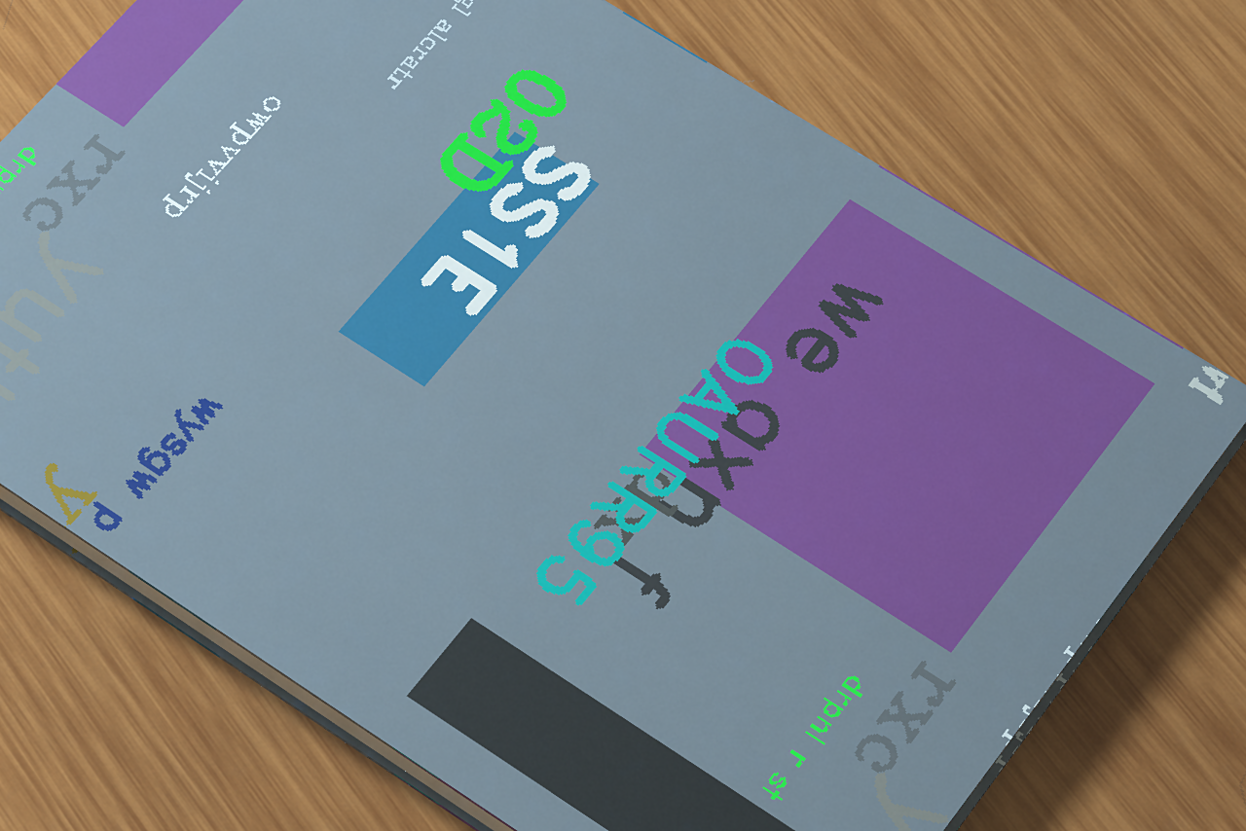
depth of point <394, 64>
No need to be exact.
79 centimetres
depth of point <528, 102>
No need to be exact.
79 centimetres
depth of point <1134, 675>
No need to be exact.
74 centimetres
depth of point <604, 145>
No need to be exact.
78 centimetres
depth of point <406, 188>
No need to be exact.
78 centimetres
depth of point <1170, 407>
No need to be exact.
76 centimetres
Calculate the distance from point <538, 805> to point <406, 188>. No need to be exact.
13 centimetres
What's the z-distance of point <538, 805> from the camera? No need to be exact.
72 centimetres
